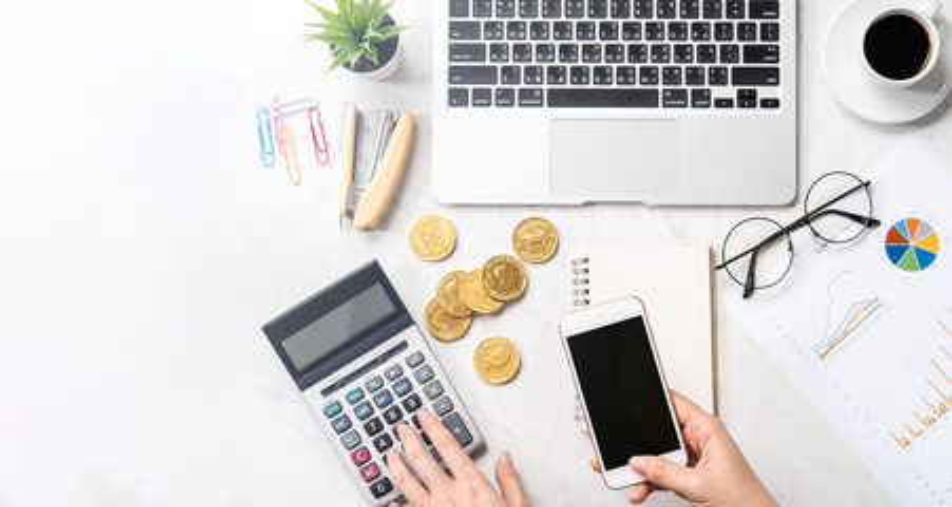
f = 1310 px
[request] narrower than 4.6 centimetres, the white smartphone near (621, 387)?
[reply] No
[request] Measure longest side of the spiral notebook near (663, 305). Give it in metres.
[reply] 0.159 metres
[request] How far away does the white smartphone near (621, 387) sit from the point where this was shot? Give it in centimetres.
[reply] 101.2 centimetres
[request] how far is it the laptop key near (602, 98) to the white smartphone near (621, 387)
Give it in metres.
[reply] 0.232 metres
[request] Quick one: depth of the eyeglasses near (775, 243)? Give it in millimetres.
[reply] 1062 millimetres
